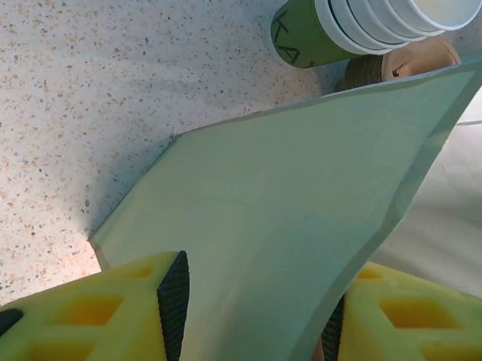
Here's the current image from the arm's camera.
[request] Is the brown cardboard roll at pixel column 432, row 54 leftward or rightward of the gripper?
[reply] right
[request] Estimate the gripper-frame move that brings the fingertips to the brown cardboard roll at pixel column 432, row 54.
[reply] Right 17.1 centimetres, down 2.9 centimetres, forward 29.6 centimetres.
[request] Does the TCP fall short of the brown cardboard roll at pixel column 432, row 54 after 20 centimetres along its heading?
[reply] Yes.
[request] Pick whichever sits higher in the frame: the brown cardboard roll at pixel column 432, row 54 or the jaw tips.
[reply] The brown cardboard roll at pixel column 432, row 54.
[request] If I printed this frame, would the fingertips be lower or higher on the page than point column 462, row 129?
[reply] Lower.
